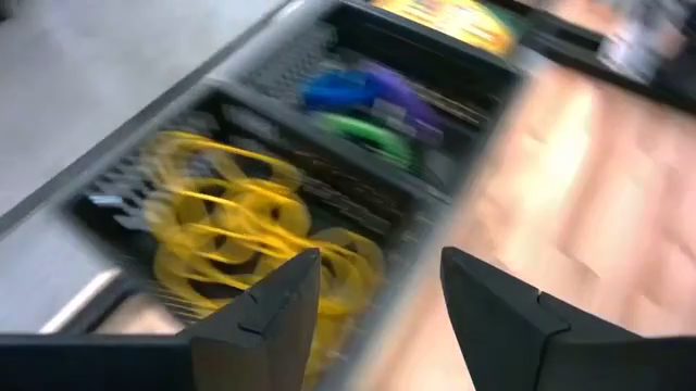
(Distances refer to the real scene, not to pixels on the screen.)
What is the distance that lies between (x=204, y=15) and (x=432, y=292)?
1945 millimetres

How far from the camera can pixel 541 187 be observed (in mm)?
399

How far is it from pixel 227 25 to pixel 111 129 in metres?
0.755

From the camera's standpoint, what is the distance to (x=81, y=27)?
1.730 meters

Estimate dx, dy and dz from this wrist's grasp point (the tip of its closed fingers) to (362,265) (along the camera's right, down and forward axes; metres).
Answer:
(-0.003, 0.018, 0.090)

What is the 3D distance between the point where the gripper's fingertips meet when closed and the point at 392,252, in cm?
9.1

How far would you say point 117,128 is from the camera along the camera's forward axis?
141.2cm

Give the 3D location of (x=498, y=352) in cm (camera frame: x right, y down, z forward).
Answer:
(3.1, 3.3, 7.4)

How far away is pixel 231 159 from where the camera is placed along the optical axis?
233 millimetres

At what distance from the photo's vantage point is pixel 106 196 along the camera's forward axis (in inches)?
7.41

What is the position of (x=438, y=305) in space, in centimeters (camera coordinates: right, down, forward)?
(8.3, 10.1, 33.4)

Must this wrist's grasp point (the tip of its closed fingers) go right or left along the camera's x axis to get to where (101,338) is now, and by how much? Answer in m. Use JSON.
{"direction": "left", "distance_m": 0.035}

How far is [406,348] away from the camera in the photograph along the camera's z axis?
1.035 feet

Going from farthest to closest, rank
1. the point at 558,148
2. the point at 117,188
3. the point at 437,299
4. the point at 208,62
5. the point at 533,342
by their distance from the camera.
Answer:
the point at 208,62 > the point at 558,148 > the point at 437,299 > the point at 117,188 > the point at 533,342

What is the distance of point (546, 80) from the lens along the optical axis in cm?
48.3

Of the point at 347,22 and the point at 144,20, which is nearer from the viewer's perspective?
the point at 347,22

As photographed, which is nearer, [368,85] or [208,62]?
[368,85]

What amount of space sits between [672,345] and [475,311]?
46 mm

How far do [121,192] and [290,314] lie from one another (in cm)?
17.2

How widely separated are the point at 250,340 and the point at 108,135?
5.490 ft

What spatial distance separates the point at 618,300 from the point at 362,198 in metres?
0.302

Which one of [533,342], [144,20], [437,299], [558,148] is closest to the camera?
[533,342]

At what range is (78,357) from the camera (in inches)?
1.38

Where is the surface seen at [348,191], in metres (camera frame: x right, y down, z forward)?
(-0.001, -0.005, 0.209)

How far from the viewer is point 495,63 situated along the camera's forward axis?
0.740 feet

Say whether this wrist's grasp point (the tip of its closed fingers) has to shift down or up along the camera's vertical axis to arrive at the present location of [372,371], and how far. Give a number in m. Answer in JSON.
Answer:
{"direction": "down", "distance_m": 0.132}

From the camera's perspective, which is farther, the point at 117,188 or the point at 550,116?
the point at 550,116
